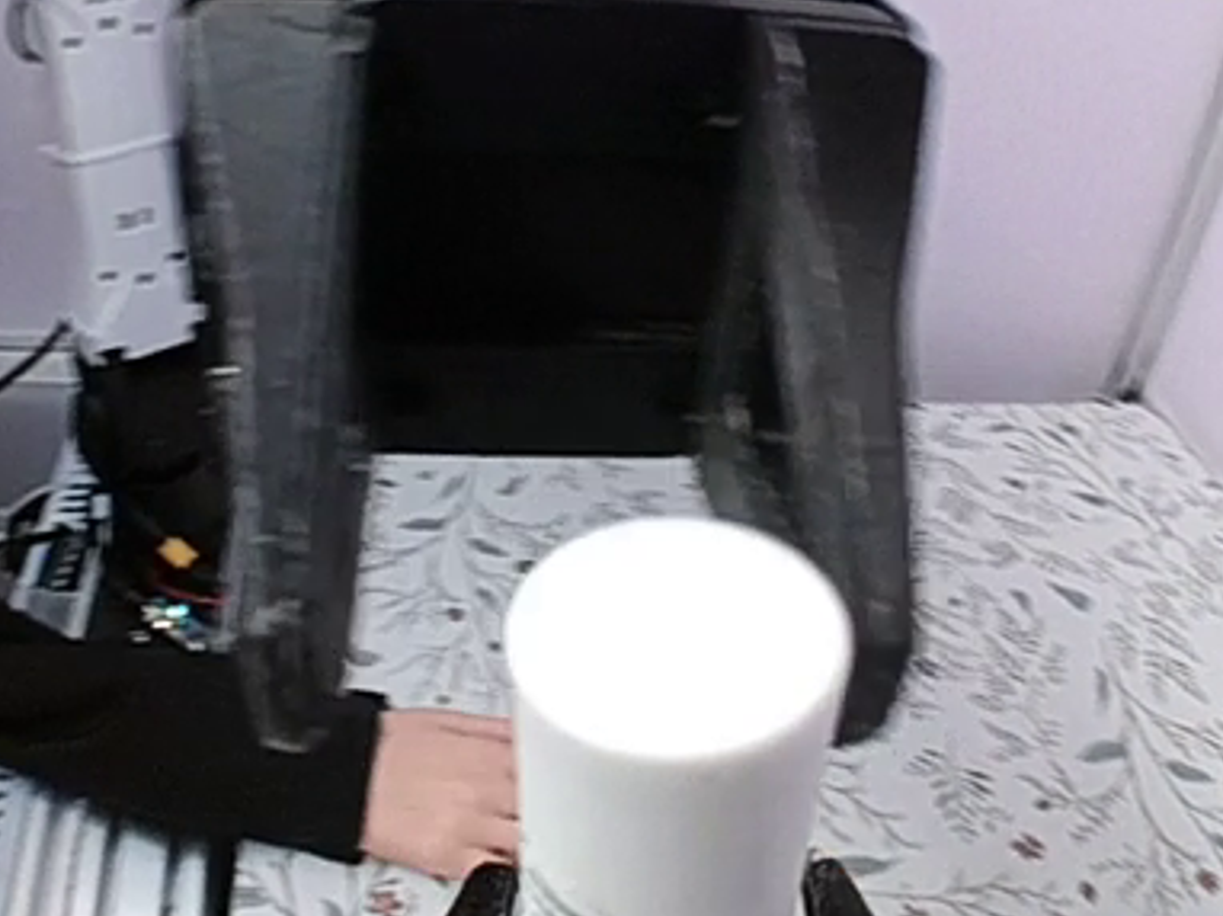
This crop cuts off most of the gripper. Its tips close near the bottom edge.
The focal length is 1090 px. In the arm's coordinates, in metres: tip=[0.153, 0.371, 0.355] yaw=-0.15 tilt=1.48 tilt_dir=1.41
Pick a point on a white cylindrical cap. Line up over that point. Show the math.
White cylindrical cap: pixel (680, 651)
Going straight down, the gripper lands: below the picture
Gap right in the picture ~ -0.007 m
Gap up in the picture ~ -0.022 m, after correcting for the viewing angle (in raw pixels, the point is above the landing spot)
Picture right, in the arm's axes = (cos(yaw), sin(yaw)) = (cos(-0.15), sin(-0.15)) = (0.989, -0.149)
Picture up, in the arm's axes = (-sin(yaw), cos(yaw)) = (0.149, 0.989)
Move = gap right * picture right + gap up * picture up = -0.007 * (0.989, -0.149) + (-0.022) * (0.149, 0.989) = (-0.010, -0.021) m
New position = tip + move = (0.153, 0.371) + (-0.010, -0.021) = (0.143, 0.350) m
Length of the move = sqrt((-0.010)**2 + (-0.021)**2) = 0.023 m
Lined up already (within 0.02 m)? 0.023 >= 0.02, so no
